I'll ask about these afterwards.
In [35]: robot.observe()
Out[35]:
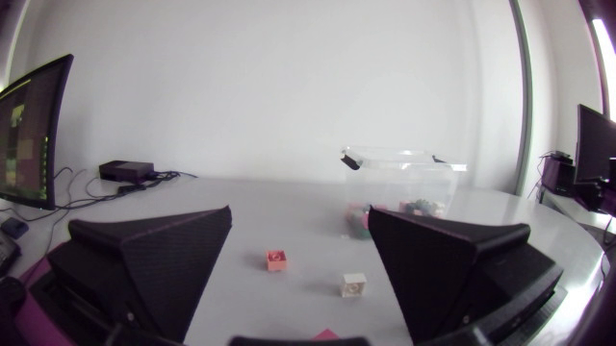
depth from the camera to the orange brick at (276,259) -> The photo places the orange brick at (276,259) at a depth of 32.3 cm.
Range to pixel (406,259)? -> The estimated depth of pixel (406,259) from the camera is 6.6 cm.
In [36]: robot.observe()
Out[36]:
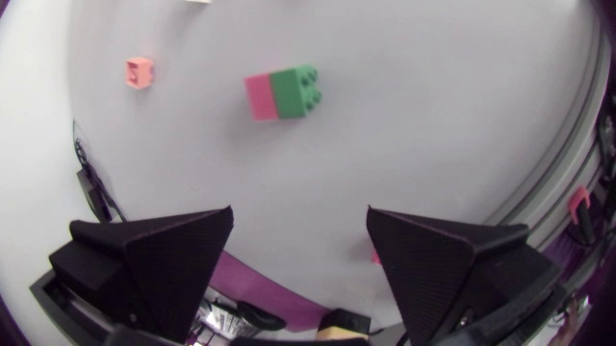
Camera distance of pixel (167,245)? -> The photo places pixel (167,245) at a depth of 5.3 cm.
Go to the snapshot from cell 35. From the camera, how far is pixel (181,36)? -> The estimated depth of pixel (181,36) from the camera is 67.9 cm.
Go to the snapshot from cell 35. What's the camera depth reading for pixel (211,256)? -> The distance between the lens and pixel (211,256) is 7.7 cm.
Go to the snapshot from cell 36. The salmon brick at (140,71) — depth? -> The photo places the salmon brick at (140,71) at a depth of 18.0 cm.
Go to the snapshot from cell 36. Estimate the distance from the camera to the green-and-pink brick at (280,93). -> The camera's distance to the green-and-pink brick at (280,93) comes out to 13.1 cm.
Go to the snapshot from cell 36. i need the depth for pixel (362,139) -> Pixel (362,139) lies at roughly 16.2 cm from the camera.
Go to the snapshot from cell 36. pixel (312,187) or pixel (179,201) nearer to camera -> Weighing pixel (312,187) against pixel (179,201) for camera distance, the nearer is pixel (312,187).
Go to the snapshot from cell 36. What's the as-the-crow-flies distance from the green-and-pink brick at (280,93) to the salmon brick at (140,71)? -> The distance from the green-and-pink brick at (280,93) to the salmon brick at (140,71) is 17.9 cm.
